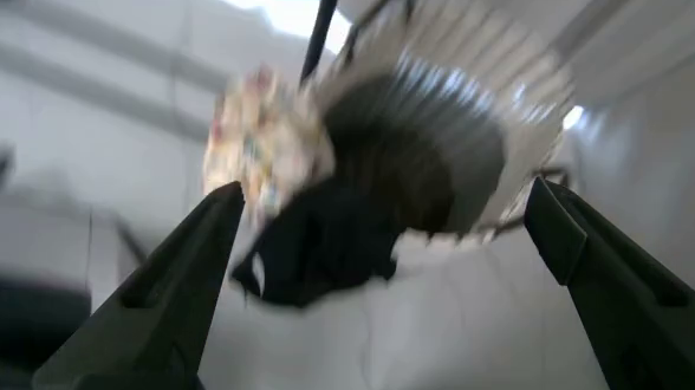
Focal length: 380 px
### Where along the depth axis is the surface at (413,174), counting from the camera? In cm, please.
about 88.5 centimetres

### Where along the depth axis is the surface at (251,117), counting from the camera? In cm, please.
about 38.8 centimetres

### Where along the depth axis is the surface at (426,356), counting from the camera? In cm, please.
about 83.1 centimetres

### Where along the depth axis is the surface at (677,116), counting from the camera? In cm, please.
about 97.4 centimetres

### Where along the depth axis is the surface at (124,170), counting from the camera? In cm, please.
about 79.5 centimetres

